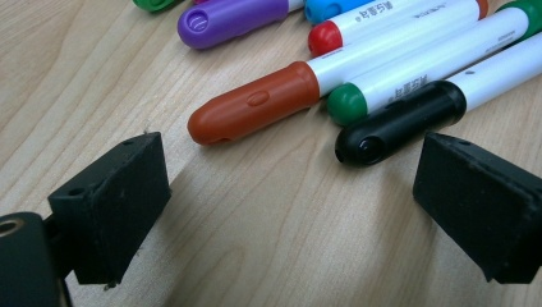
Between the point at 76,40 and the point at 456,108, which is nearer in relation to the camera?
the point at 456,108

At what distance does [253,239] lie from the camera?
9.1cm

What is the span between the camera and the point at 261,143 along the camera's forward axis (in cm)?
10.4

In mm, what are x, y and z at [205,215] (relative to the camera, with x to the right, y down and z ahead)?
(-22, 21, 94)

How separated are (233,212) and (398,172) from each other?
0.061m

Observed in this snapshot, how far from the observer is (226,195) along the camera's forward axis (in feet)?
0.316

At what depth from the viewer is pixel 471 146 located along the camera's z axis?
0.074 m

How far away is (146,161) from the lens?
0.244 ft

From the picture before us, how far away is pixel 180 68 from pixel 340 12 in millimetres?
72

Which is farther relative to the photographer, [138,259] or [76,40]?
[76,40]

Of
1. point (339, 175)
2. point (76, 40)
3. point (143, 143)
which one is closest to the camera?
point (143, 143)

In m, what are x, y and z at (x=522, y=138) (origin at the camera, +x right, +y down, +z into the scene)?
(0.098, -0.005, 0.106)

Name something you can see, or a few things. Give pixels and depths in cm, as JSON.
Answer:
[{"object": "brown-red marker", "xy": [256, 110], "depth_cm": 9.5}, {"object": "black marker", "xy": [396, 122], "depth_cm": 9.0}]

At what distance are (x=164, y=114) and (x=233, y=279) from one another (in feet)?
0.218

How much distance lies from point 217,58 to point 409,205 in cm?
9.6

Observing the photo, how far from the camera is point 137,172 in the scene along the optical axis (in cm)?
7.1

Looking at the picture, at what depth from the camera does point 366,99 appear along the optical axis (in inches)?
3.78

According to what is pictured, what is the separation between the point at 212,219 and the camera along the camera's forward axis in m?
0.093
